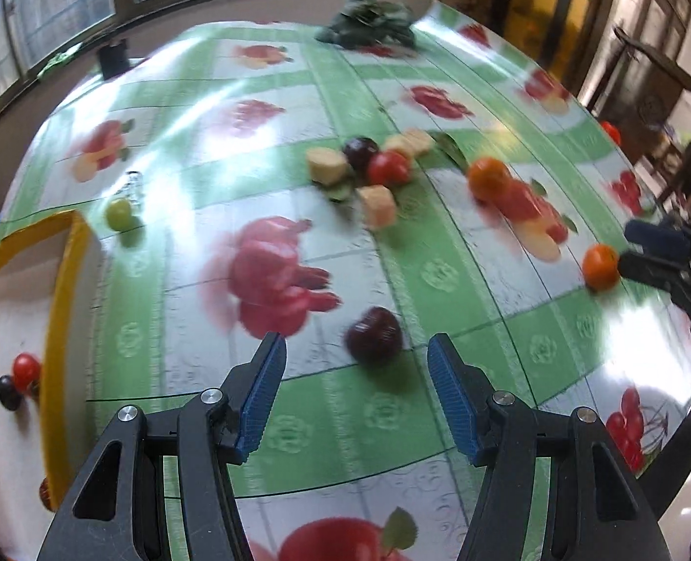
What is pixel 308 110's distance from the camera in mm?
277

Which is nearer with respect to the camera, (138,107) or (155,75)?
(138,107)

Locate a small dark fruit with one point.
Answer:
[8,391]

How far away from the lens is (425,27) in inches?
17.82

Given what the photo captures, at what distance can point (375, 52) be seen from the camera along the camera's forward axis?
393 mm

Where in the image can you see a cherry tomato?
(25, 371)

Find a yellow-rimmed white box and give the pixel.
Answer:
(67, 291)

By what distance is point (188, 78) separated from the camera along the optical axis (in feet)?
0.988

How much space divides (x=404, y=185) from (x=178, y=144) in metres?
0.230

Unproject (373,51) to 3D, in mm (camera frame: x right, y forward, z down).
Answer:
(44, 395, -382)

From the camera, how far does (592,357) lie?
0.489ft

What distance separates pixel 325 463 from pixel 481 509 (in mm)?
101

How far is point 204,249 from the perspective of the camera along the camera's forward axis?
18.8cm

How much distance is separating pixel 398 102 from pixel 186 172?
0.236m

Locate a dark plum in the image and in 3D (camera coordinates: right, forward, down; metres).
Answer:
[377, 340], at (0.015, 0.139, 0.028)

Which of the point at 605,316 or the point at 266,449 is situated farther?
the point at 605,316

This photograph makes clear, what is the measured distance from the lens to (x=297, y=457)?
0.419 ft

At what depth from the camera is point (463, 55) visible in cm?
39.1

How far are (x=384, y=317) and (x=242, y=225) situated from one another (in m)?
0.119

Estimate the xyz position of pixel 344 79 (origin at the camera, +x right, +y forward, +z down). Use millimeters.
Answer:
(-3, 323, -257)

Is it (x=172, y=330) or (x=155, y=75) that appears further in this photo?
(x=155, y=75)
